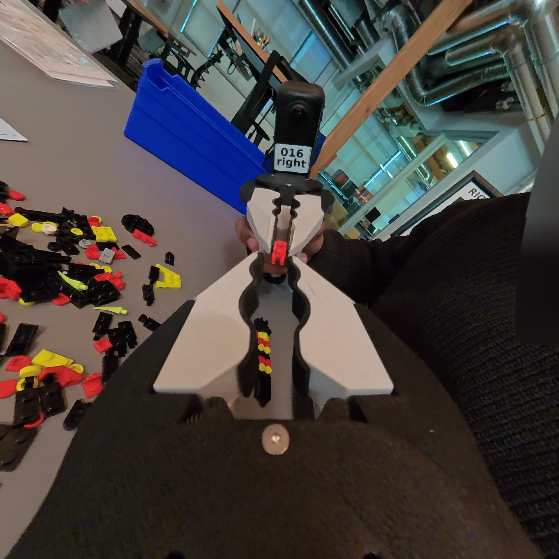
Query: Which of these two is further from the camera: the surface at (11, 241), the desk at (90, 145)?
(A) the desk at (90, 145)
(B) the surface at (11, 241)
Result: A
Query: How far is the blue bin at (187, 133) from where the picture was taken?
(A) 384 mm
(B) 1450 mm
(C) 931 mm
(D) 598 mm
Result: A
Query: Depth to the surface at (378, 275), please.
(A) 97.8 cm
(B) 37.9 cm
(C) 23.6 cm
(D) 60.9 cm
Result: B
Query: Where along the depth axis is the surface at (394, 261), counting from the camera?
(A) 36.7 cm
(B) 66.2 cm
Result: A
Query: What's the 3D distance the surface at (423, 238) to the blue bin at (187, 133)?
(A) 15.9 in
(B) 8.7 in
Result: A
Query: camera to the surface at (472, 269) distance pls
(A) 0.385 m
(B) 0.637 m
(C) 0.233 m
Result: C
